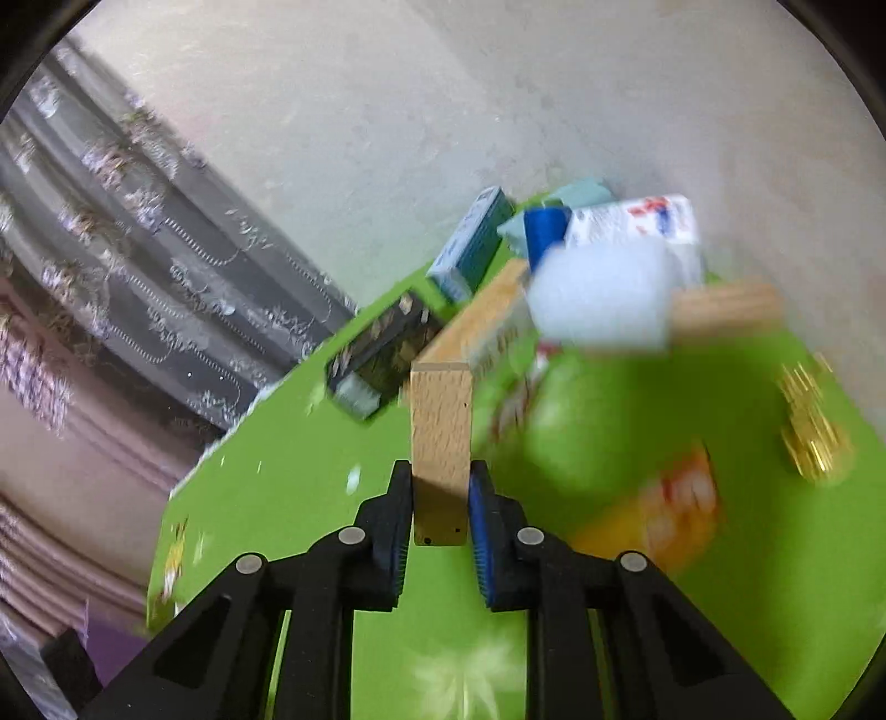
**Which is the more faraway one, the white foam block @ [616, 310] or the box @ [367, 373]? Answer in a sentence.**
As for the white foam block @ [616, 310] and the box @ [367, 373], the farther away is the box.

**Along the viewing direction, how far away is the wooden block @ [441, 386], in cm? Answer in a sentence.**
From the lens, the wooden block @ [441, 386] is about 10.3cm away.

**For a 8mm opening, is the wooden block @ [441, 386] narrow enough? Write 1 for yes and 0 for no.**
0

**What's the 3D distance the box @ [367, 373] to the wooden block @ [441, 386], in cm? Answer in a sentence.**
The real-world distance between the box @ [367, 373] and the wooden block @ [441, 386] is approximately 10.9cm.

